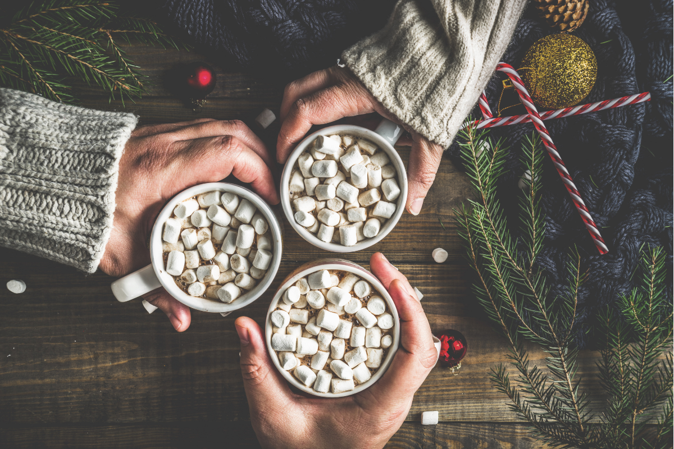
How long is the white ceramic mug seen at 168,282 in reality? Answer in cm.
Roughly 12.8 cm.

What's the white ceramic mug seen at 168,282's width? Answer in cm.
Roughly 8.8 cm.

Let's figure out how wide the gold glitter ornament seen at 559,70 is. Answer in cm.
Roughly 5.9 cm.

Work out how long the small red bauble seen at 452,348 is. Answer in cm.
Roughly 3.4 cm.

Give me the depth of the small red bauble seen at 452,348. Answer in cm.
Roughly 37.2 cm.

